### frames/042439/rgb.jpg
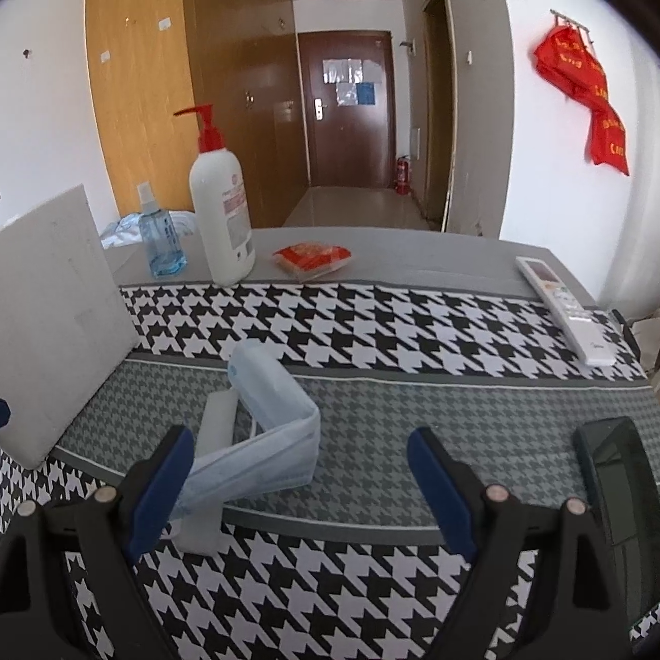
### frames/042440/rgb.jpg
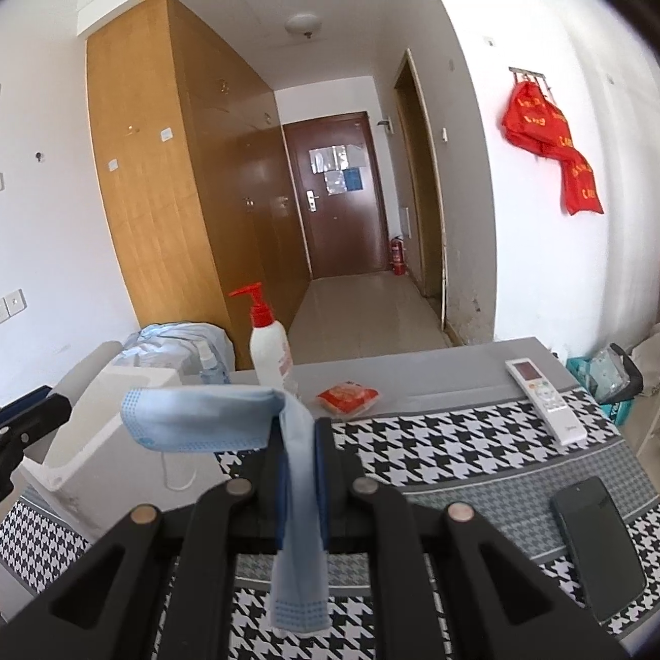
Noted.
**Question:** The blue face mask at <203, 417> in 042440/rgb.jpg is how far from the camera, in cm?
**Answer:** Its depth is about 11.7 cm.

